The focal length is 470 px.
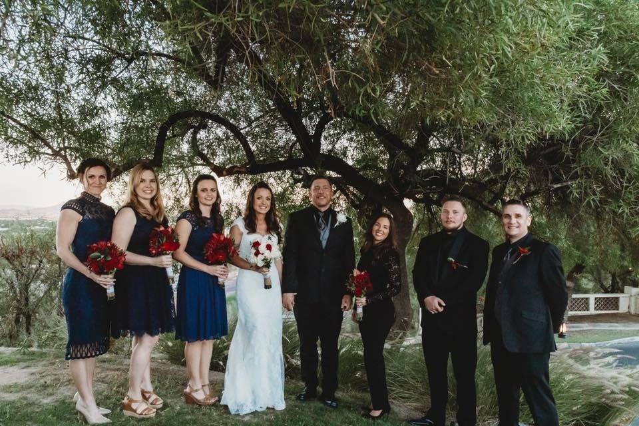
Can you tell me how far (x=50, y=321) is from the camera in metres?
8.45

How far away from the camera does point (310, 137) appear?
7133 millimetres

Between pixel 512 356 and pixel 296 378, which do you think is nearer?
pixel 512 356

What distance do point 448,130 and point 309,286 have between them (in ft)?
9.34

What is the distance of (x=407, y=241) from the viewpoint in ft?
25.6

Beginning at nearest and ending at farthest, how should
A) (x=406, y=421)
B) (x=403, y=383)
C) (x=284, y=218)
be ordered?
(x=406, y=421) < (x=403, y=383) < (x=284, y=218)

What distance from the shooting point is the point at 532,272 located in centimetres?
381

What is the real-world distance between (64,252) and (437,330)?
318 centimetres

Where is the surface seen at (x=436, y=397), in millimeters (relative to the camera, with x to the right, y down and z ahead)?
(1061, 1669, 4285)

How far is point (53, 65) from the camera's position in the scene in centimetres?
522

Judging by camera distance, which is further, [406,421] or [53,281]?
[53,281]

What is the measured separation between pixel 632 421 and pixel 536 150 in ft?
11.2

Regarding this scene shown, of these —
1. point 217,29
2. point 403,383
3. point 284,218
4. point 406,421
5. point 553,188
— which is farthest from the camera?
point 284,218

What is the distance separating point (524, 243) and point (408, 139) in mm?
3572

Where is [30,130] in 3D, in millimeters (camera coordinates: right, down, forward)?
(-3322, -946, 5461)

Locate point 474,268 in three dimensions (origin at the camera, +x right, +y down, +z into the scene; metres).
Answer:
(1.36, 0.49, 4.14)

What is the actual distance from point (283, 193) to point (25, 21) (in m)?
5.62

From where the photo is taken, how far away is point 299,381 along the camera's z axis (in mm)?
5773

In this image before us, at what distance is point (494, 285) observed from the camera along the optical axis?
13.3ft

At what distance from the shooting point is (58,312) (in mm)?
9500

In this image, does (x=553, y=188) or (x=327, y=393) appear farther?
(x=553, y=188)

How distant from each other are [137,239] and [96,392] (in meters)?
1.88

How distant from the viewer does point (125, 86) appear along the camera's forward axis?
6262mm
